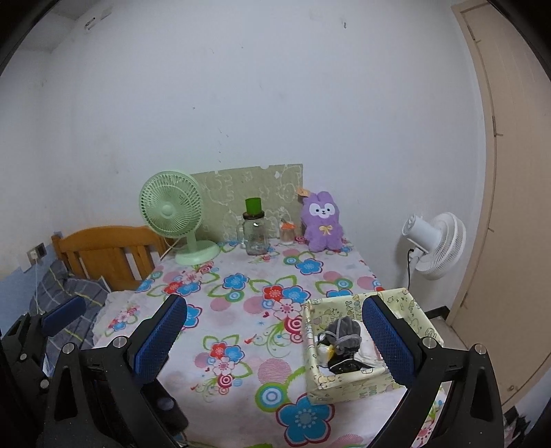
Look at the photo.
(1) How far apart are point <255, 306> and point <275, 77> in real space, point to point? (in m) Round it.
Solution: 0.76 m
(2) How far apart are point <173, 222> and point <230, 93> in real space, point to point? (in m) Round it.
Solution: 0.51 m
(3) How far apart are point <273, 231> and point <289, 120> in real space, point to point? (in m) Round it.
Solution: 0.43 m
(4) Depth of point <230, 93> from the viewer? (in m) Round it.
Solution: 0.64 m
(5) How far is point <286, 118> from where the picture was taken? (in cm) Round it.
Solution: 68 cm
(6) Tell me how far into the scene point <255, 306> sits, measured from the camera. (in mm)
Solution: 483 mm
